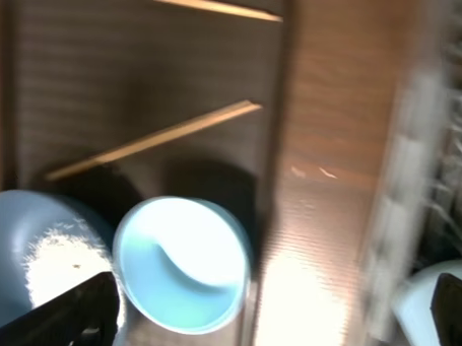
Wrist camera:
fingertips to the large blue bowl seen at <11, 218> along approach axis: 22.1 centimetres
hand lateral shift for the large blue bowl seen at <11, 218>: left 28.4 centimetres
